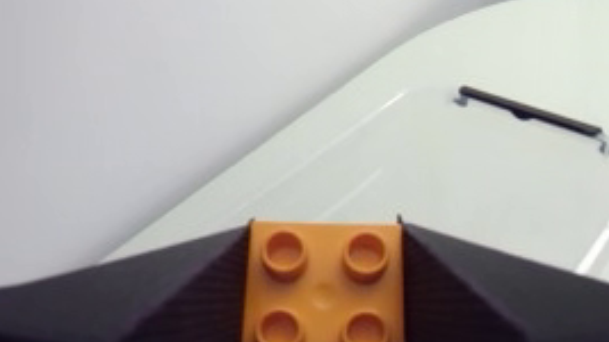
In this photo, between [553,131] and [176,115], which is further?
[176,115]

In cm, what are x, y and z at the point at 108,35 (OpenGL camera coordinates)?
(-20.8, 13.8, -50.3)

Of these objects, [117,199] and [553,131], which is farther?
[117,199]

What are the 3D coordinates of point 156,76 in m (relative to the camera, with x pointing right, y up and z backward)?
(-0.168, 0.104, -0.561)

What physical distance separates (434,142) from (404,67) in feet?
1.352

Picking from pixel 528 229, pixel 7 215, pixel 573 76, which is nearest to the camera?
pixel 528 229

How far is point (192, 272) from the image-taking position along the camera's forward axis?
7.2 centimetres

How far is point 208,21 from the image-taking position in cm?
58.4

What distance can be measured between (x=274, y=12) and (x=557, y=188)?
450mm

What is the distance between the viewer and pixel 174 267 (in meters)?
0.074

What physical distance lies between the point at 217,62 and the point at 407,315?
0.554 metres

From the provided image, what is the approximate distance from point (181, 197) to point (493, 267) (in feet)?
1.963

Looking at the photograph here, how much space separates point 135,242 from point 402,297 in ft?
1.734

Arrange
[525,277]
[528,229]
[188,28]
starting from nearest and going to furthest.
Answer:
[525,277] → [528,229] → [188,28]

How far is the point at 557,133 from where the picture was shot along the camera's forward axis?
29.3cm

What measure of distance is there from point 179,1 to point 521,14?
0.594 m

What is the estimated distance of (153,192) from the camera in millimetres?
610

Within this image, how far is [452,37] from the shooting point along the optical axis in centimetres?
80.4

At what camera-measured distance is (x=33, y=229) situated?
512 mm

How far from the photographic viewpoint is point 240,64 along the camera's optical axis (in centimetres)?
63.8

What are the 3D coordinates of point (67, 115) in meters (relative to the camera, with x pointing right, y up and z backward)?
(-0.250, 0.053, -0.502)

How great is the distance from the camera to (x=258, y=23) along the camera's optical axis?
2.085 ft

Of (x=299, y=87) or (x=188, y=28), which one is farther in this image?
(x=299, y=87)
